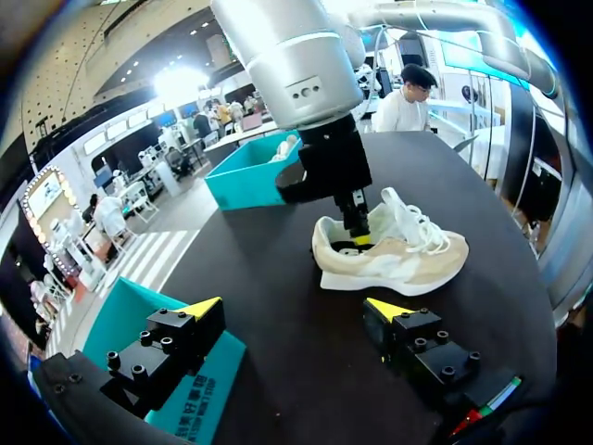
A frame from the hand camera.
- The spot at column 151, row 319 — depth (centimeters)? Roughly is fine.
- 6 centimeters.
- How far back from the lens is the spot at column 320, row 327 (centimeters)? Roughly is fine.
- 28 centimeters.
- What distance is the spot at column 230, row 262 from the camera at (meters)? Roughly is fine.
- 0.46 meters.
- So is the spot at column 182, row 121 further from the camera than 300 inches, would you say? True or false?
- False.
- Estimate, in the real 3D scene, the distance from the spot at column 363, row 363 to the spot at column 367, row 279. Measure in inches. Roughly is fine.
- 5 inches.
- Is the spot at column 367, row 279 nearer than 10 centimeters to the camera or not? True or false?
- False.
